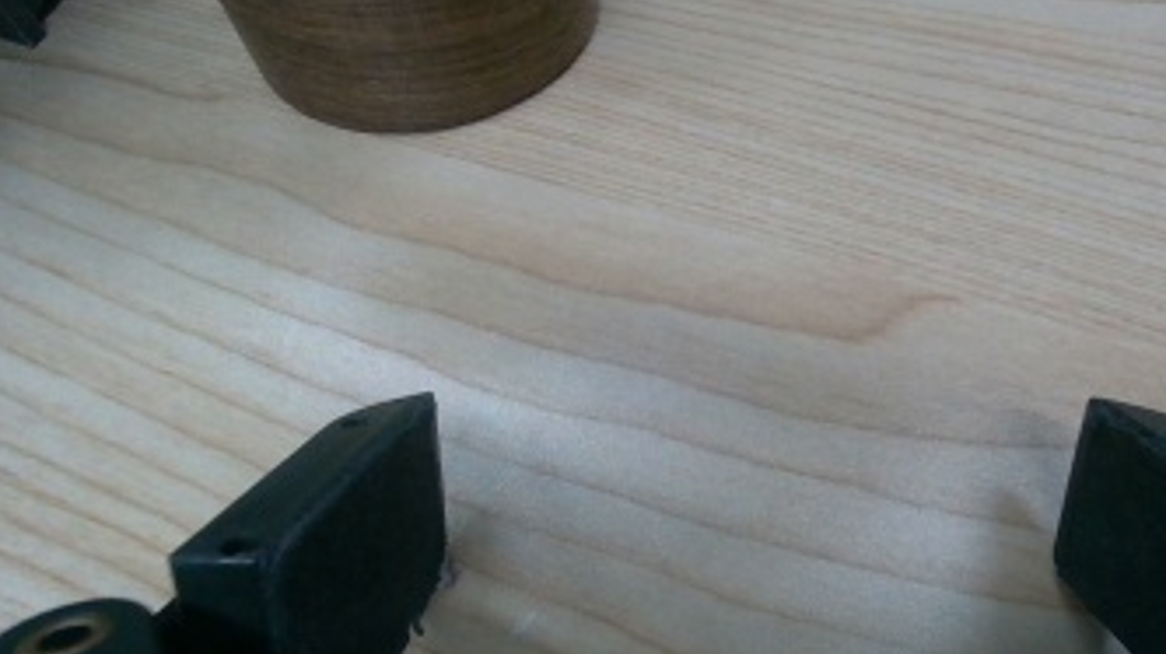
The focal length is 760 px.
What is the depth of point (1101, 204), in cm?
12.7
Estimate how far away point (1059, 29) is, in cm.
14.7
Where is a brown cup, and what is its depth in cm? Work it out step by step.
Pixel: (407, 47)
Edges: (253, 59), (575, 59)
Size in pixels = 575 - 253 = 322 px
Physical size ≈ 5.6 cm
Distance from the camera = focal length × physical size / size in pixels = 760 × 5.6 / 322 = 13.2 cm
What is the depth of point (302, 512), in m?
0.062
